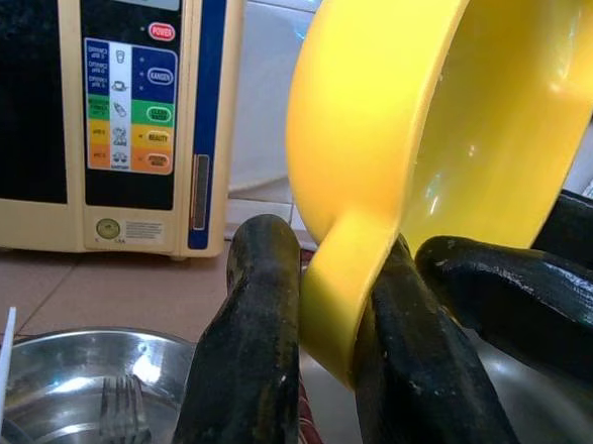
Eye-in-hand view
<question>Given the steel dish at pixel x=66, y=387 and point x=121, y=188, return the one farther from the camera.</question>
<answer>I think point x=121, y=188.</answer>
<question>From where the camera stands, is point x=111, y=298 or point x=168, y=399 closer?</question>
<answer>The nearer one is point x=168, y=399.</answer>
<question>What's the depth of point x=142, y=441 in this frame?</question>
<answer>Maybe 199 mm.</answer>
<question>does point x=242, y=14 sit closer to the lens than point x=495, y=119 does
Reply YES or NO.</question>
<answer>NO</answer>
<question>What's the depth to point x=271, y=201?</question>
<answer>Depth: 531 mm.</answer>
<question>Any idea how far the steel dish at pixel x=66, y=387 is from point x=111, y=298?</question>
<answer>Best guess: 111 mm.</answer>
